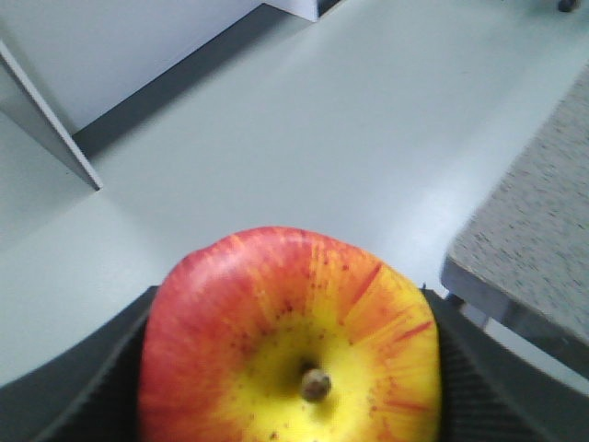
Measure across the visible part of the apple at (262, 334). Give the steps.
True span ≈ 5.8 cm
Edge pixels: (145, 334), (436, 334)
Apparent span = 436 − 145 = 291 px
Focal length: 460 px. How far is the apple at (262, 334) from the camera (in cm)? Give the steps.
Distance from the camera = focal length × true span / apparent span = 460 × 5.8 / 291 = 9.2 cm
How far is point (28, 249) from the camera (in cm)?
139.9
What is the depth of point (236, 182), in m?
1.46
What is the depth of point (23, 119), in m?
1.53
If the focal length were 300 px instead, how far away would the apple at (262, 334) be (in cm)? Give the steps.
Distance from the camera = focal length × true span / apparent span = 300 × 5.8 / 291 = 6.0 cm
